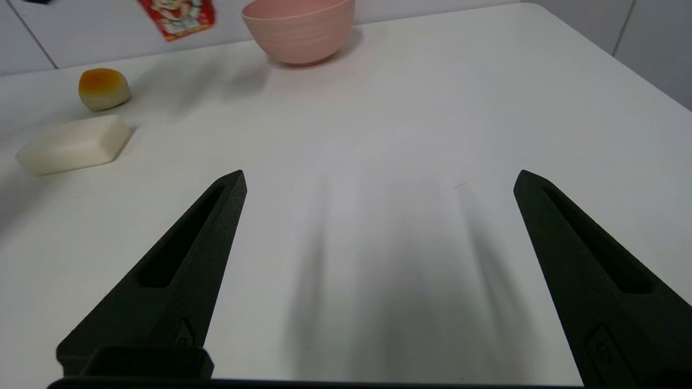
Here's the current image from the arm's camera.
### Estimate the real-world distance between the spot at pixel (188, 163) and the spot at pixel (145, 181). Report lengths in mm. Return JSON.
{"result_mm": 40}

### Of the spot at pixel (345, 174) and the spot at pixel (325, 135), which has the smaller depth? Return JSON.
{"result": "spot at pixel (345, 174)"}

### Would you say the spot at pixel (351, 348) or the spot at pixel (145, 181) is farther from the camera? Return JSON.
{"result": "spot at pixel (145, 181)"}

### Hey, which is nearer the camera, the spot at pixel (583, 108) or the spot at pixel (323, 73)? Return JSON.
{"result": "spot at pixel (583, 108)"}

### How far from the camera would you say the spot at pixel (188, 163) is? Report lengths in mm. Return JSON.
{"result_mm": 330}

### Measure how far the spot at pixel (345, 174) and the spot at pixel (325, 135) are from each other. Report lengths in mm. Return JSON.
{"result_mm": 63}

